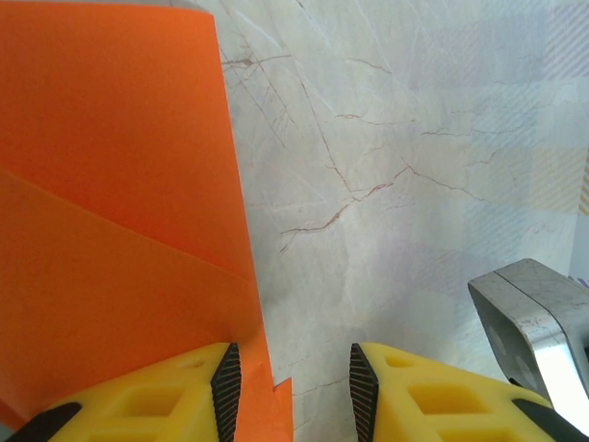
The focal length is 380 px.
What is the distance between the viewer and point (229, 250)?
0.09 metres

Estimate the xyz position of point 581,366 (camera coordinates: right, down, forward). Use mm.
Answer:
(72, 36, 94)

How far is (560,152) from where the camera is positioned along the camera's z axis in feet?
1.10

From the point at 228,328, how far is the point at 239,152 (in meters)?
0.04

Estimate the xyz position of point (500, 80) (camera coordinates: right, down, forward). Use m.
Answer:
(0.112, -0.077, 0.204)

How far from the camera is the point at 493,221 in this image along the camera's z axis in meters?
0.23

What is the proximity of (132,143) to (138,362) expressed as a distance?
4.7cm

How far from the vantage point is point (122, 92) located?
0.07 metres

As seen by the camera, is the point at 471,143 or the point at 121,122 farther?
the point at 471,143

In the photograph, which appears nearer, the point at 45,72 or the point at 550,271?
the point at 45,72

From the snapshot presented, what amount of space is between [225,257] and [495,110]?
0.18 metres

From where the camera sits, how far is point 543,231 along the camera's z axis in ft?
1.09

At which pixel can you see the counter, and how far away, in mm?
(422, 179), 158 mm

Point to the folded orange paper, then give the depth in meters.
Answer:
[105, 226], 0.073 meters

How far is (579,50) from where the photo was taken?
327 mm

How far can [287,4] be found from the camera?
0.306ft

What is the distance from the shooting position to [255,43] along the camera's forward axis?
8.9 cm

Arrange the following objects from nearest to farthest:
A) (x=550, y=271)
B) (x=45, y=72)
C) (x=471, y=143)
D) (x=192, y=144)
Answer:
(x=45, y=72), (x=192, y=144), (x=550, y=271), (x=471, y=143)

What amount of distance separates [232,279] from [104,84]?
0.05 meters
